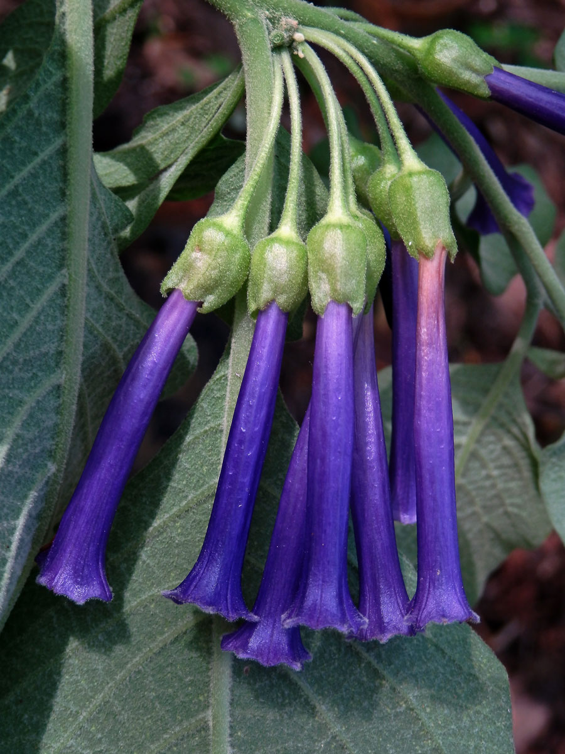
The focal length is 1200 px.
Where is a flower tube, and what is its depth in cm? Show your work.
Position in the image: (435, 462)
Edge pixels: (438, 245), (438, 622)
Size in pixels = 622 − 245 = 377 px
True size ≈ 3.8 cm
Depth = focal length × true size / size in pixels = 1200 × 3.8 / 377 = 12.1 cm
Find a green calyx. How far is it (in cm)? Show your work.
Position in the image: (372, 255)
Edge pixels: (366, 313), (368, 212)
Size in pixels = √((368 − 366)² + (313 − 212)²) = 101 px
True size ≈ 1.1 cm
Depth = focal length × true size / size in pixels = 1200 × 1.1 / 101 = 13.1 cm
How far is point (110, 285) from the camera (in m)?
0.136
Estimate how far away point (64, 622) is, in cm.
13.0
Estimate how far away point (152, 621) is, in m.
0.128
